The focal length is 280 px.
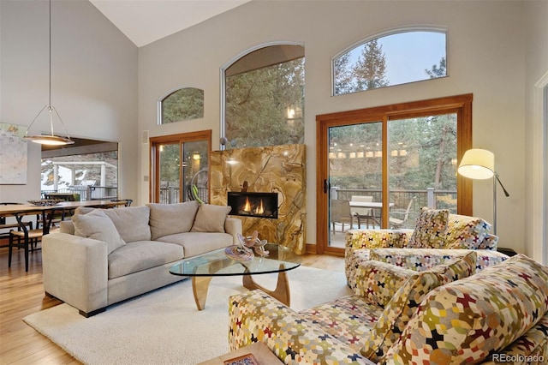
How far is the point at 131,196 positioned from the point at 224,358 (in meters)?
7.04

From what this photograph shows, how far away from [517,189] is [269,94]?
4.03m

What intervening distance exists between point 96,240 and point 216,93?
13.7 ft

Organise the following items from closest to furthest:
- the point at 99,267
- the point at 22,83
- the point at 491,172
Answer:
1. the point at 99,267
2. the point at 491,172
3. the point at 22,83

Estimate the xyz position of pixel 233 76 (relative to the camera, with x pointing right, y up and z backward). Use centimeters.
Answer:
(-85, 221, -587)

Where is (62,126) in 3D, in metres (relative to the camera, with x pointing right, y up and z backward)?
(-4.36, 1.15, -5.77)

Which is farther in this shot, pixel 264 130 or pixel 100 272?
pixel 264 130

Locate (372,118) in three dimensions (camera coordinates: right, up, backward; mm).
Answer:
(1500, 976, -4285)

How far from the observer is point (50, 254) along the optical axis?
2691mm

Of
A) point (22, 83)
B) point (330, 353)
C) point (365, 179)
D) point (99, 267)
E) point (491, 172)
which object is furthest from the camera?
point (22, 83)

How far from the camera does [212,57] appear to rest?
6.06 meters

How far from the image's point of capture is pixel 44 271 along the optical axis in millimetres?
2785

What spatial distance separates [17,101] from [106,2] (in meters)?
2.91

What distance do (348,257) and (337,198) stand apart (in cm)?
163

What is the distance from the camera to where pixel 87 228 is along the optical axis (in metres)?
2.65

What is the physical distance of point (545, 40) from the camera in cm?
263

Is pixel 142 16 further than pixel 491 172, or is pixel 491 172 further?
pixel 142 16

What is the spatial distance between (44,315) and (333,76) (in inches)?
185

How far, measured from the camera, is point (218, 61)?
5961 mm

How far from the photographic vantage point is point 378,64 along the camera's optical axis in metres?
4.32

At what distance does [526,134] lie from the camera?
3264mm

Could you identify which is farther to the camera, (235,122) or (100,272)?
(235,122)

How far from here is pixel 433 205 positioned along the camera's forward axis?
3.90 meters
